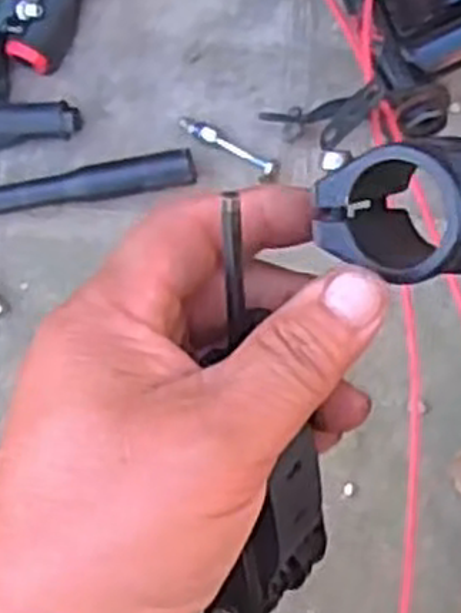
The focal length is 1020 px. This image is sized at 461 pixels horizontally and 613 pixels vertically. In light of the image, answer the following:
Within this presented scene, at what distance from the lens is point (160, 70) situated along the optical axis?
2.569ft

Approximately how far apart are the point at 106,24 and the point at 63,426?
61.2 centimetres

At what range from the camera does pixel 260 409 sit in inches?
9.46

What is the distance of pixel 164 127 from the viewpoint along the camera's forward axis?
773 mm

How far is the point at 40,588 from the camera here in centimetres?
23.0

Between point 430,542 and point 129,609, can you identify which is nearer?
point 129,609

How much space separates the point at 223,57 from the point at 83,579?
23.70 inches

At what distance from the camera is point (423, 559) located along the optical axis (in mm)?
699

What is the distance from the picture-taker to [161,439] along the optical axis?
0.769ft

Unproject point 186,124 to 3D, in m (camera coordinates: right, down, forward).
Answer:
(-0.032, -0.136, 0.766)

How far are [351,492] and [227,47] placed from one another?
1.135ft

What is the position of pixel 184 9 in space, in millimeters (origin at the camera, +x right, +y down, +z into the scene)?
(-34, -229, 788)

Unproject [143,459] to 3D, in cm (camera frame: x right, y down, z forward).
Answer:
(-2.0, 3.5, 23.3)

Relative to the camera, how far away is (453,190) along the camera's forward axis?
253 millimetres

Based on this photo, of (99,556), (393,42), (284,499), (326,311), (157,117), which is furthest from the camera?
(157,117)

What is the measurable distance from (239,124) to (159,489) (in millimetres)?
560

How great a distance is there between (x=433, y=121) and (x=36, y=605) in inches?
19.44

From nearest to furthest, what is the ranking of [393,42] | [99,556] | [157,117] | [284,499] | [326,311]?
1. [99,556]
2. [326,311]
3. [284,499]
4. [393,42]
5. [157,117]

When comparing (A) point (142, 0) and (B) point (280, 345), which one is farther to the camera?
(A) point (142, 0)

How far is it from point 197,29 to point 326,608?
1.446 ft

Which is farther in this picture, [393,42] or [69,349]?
[393,42]

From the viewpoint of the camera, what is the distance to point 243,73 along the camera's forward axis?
2.537 feet

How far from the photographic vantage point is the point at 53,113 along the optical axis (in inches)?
30.43
